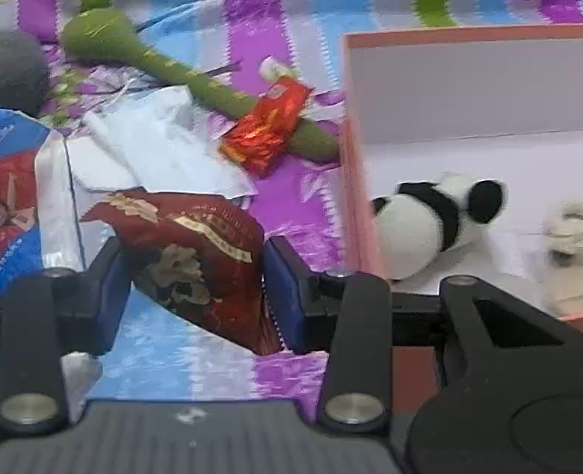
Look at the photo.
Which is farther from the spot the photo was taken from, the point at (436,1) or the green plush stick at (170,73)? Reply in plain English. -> That would be the point at (436,1).
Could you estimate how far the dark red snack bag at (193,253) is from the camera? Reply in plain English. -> Looks like 0.135 m.
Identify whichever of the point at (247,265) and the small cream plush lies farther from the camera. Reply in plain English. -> That's the small cream plush.
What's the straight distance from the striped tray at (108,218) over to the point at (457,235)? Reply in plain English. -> I can't see the striped tray here.
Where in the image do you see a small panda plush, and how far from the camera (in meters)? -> (432,215), 0.384 m
